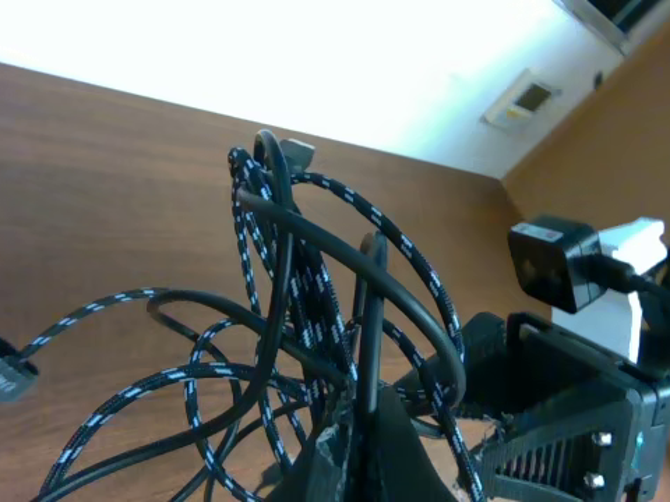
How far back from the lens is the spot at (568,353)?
Roughly 212 mm.

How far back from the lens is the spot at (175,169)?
Roughly 574 mm.

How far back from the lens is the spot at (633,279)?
Roughly 198 mm.

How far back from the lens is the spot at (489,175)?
Roughly 1083 mm.

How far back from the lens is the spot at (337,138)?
Roughly 813 mm.

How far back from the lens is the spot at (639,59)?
Roughly 859 mm.

